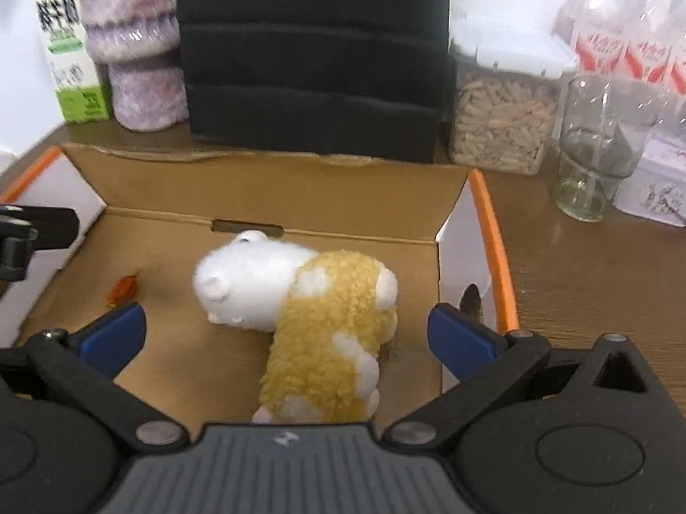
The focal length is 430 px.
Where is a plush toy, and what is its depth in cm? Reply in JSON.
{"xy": [337, 317], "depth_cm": 20.4}
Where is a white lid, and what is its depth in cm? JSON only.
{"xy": [492, 45], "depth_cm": 31.8}
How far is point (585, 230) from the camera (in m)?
0.31
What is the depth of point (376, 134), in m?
0.39
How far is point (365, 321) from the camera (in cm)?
20.6
